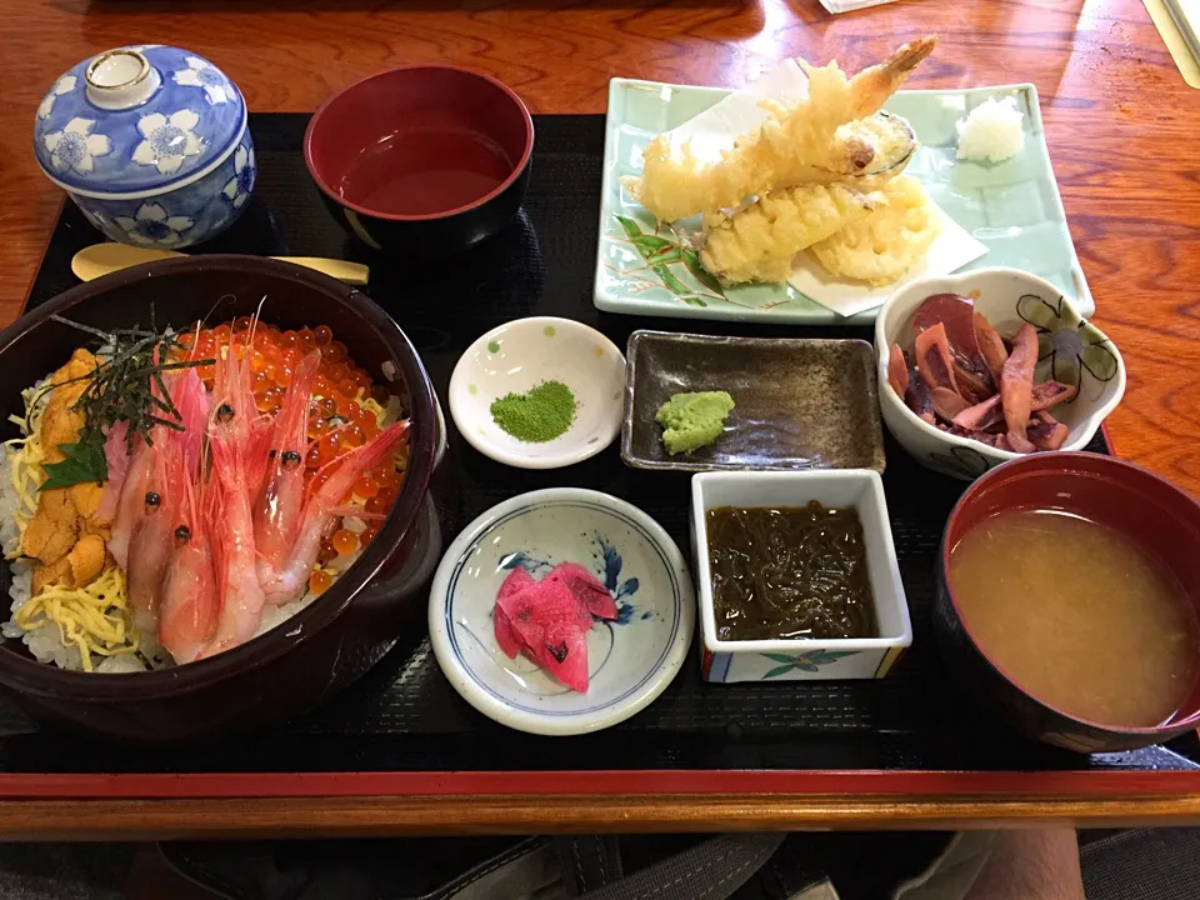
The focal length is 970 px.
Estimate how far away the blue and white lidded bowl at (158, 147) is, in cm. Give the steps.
Endpoints: (33, 149), (254, 149)
Real span ≈ 10.5 cm
Span in the image = 254 - 33 = 221 px
Depth = focal length × real span / span in the image = 970 × 10.5 / 221 = 46.1 cm
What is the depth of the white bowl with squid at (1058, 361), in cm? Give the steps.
Endpoints: (877, 374), (1126, 374)
Real span ≈ 11.4 cm
Span in the image = 1126 - 877 = 249 px
Depth = focal length × real span / span in the image = 970 × 11.4 / 249 = 44.4 cm
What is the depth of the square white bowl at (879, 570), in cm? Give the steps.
Endpoints: (696, 579), (902, 579)
Real span ≈ 8.2 cm
Span in the image = 902 - 696 = 206 px
Depth = focal length × real span / span in the image = 970 × 8.2 / 206 = 38.6 cm
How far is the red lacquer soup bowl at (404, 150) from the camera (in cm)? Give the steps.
Endpoints: (303, 151), (533, 151)
Real span ≈ 12.6 cm
Span in the image = 533 - 303 = 230 px
Depth = focal length × real span / span in the image = 970 × 12.6 / 230 = 53.1 cm
